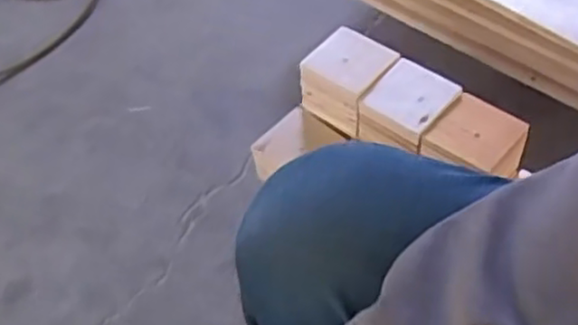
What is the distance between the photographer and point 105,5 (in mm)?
1295

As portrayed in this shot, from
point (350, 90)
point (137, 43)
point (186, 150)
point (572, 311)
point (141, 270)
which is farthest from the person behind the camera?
point (137, 43)

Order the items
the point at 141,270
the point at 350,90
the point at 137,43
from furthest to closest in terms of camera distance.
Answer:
the point at 137,43
the point at 141,270
the point at 350,90

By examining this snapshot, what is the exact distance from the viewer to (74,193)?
42.04 inches

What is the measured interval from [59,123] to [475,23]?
69.7 centimetres

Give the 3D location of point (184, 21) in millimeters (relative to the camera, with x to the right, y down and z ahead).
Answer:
(-193, -261, 1276)

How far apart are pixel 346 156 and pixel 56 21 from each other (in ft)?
3.236

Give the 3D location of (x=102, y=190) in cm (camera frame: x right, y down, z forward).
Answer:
(-28.8, 4.4, 106.5)

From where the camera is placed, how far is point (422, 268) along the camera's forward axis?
1.177ft

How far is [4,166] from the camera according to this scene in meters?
1.105

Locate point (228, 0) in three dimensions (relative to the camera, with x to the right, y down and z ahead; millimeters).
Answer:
(-113, -305, 1299)

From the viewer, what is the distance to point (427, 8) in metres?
1.039

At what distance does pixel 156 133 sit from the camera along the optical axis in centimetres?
111.2

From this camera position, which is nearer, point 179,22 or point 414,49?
point 414,49

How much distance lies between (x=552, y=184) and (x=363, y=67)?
1.641 ft

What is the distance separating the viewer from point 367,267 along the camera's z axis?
393 millimetres

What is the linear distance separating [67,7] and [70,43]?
0.298 feet

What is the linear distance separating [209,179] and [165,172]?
0.073 m

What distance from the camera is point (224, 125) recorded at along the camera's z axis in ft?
3.665

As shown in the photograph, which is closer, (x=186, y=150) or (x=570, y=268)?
(x=570, y=268)

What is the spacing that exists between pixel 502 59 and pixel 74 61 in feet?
2.395

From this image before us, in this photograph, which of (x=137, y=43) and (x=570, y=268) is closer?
(x=570, y=268)

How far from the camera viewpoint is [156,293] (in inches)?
37.13
